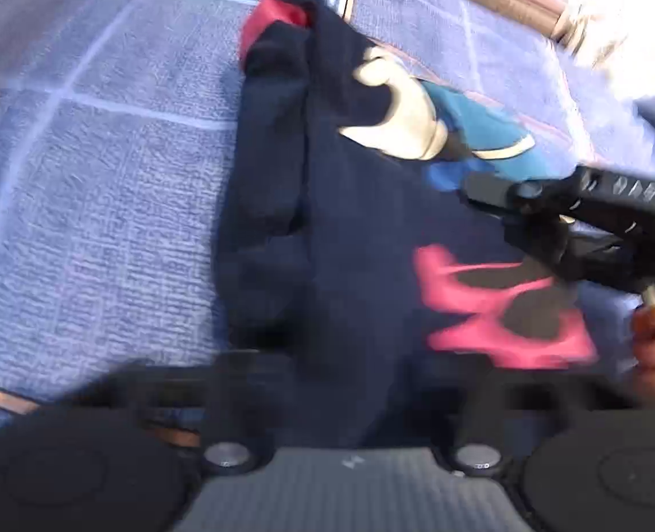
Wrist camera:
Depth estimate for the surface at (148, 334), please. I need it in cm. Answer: 13.0 centimetres
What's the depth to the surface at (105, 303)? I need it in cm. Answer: 12.9 centimetres
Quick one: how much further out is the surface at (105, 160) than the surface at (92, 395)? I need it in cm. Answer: 7.5 centimetres
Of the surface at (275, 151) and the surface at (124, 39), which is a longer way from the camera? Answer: the surface at (124, 39)
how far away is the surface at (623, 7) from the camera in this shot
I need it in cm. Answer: 76.2 centimetres
